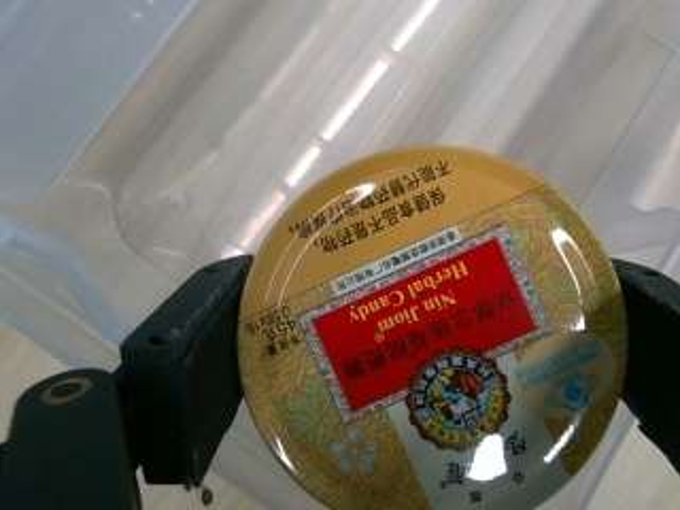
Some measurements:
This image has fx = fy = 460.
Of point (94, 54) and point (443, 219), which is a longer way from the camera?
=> Point (94, 54)
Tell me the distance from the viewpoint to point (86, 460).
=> Around 0.053 metres
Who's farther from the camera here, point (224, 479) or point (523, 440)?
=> Point (224, 479)
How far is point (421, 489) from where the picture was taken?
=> Around 0.074 metres
